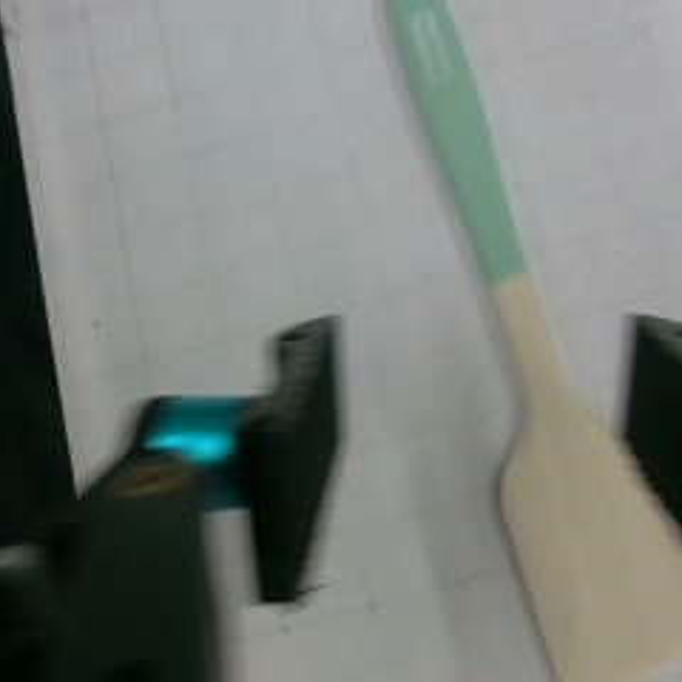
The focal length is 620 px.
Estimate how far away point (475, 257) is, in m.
0.174
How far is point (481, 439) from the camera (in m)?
0.166
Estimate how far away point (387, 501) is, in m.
0.165
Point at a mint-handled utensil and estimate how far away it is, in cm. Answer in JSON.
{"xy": [598, 547], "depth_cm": 15.9}
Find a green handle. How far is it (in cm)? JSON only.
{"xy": [444, 92], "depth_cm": 18.4}
